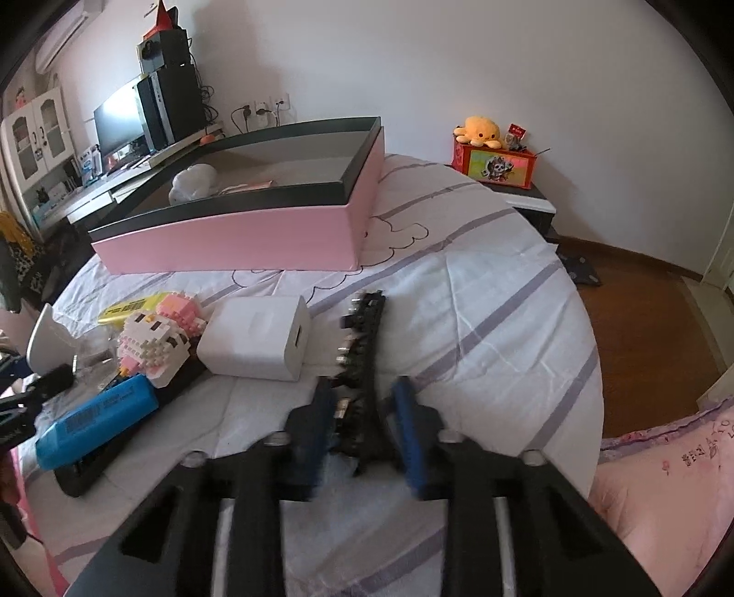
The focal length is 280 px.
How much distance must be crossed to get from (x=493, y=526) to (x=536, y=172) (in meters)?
1.485

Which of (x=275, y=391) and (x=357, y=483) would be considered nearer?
(x=357, y=483)

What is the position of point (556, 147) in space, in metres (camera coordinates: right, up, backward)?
(0.918, 0.788, -0.919)

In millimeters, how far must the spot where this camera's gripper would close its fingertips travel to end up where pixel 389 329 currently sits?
34

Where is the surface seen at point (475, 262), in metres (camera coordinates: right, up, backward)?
(0.073, 0.034, -0.170)

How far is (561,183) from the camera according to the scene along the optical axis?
1.046 metres

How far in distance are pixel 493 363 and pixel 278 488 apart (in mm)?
105

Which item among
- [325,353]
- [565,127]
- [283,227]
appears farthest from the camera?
[565,127]

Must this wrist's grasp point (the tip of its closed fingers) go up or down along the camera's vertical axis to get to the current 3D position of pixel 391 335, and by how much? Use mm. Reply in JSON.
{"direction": "up", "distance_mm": 27}

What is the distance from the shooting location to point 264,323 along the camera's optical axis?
0.125 m

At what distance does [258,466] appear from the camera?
6.3cm

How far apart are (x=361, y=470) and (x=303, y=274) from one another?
0.122 meters

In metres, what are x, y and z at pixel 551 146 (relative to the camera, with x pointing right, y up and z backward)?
(0.889, 0.786, -0.926)

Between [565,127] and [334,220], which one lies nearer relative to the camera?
[334,220]

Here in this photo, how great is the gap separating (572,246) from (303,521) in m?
1.781

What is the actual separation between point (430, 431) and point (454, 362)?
0.050 metres

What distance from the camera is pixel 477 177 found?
3.148ft

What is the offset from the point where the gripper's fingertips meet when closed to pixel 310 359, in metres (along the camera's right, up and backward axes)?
(-0.025, 0.015, -0.004)

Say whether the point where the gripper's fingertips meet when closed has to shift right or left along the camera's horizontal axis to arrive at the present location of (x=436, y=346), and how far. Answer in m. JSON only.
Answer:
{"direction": "right", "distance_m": 0.034}

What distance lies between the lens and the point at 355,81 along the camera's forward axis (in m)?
0.879

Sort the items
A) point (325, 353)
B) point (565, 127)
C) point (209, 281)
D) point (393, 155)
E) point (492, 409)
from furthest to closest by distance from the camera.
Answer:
point (565, 127), point (393, 155), point (209, 281), point (325, 353), point (492, 409)

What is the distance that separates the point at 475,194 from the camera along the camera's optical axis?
237mm

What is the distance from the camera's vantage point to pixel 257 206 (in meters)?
0.149

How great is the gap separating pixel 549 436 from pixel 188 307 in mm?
183

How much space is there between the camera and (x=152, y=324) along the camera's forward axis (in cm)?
11.0

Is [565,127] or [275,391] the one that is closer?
[275,391]

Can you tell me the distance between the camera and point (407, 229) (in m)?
0.201
